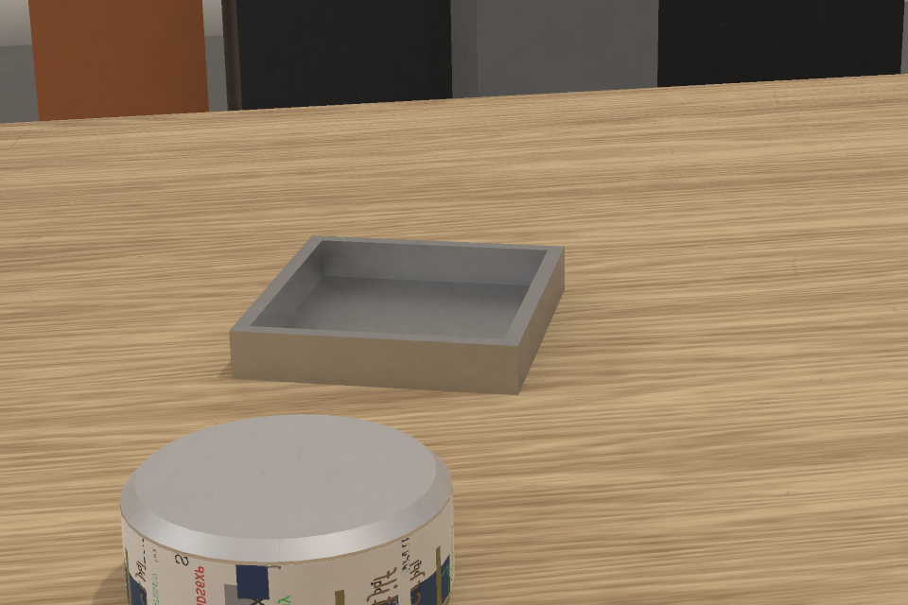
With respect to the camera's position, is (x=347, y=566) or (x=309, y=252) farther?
(x=309, y=252)

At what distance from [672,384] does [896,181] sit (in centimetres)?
26.4

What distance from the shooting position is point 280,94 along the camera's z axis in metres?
2.54

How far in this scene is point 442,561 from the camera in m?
0.50

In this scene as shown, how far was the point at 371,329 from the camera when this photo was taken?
0.70 m

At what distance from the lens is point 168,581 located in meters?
0.48

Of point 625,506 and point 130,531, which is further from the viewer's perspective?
point 625,506

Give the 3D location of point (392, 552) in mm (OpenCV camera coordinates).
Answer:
(-15, 61, 484)

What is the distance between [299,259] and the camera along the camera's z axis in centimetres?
73.3

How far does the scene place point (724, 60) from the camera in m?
3.78

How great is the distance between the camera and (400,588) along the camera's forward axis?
489 mm

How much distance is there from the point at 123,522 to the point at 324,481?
2.02 inches

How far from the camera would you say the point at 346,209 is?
0.85 metres

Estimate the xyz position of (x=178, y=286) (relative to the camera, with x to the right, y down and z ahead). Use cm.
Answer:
(-10.5, -0.6, 76.0)

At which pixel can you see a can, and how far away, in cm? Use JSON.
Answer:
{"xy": [289, 516], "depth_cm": 48.7}

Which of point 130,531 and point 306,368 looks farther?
point 306,368

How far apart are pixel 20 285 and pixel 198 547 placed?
311 mm
